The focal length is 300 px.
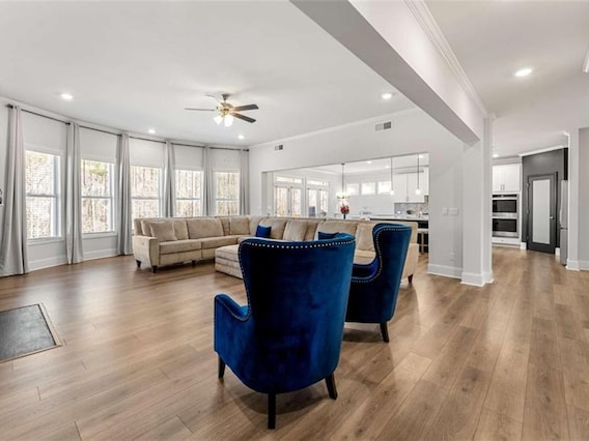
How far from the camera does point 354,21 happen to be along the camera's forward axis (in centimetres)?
161

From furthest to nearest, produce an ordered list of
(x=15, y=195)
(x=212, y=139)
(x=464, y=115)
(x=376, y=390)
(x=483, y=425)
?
(x=212, y=139) → (x=15, y=195) → (x=464, y=115) → (x=376, y=390) → (x=483, y=425)

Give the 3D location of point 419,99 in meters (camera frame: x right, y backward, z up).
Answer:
(1.20, -2.83, 1.16)

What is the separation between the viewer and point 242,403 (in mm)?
1834

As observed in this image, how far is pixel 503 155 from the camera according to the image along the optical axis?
8470 mm

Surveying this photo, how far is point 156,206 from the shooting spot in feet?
25.5

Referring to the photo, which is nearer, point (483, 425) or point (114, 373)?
point (483, 425)

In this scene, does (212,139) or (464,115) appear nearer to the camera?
(464,115)

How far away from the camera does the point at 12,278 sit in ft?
15.9

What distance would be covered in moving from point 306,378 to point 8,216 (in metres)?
6.00

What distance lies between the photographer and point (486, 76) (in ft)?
11.2

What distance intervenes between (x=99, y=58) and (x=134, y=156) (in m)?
4.11

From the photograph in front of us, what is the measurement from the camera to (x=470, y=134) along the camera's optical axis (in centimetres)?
407

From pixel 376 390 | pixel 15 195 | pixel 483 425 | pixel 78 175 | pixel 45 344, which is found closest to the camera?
pixel 483 425

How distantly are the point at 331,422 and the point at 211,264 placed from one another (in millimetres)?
5017

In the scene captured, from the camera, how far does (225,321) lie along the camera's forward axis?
1.89 meters

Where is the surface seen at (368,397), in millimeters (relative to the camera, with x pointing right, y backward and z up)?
(472, -1872, -1123)

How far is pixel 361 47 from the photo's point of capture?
1.89 metres

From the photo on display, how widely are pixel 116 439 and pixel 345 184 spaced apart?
12.3m

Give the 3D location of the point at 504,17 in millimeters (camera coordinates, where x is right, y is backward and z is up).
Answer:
(1722, -2393, 1671)

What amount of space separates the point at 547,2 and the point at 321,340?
119 inches

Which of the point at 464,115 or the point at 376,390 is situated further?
the point at 464,115

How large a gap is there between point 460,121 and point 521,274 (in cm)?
339
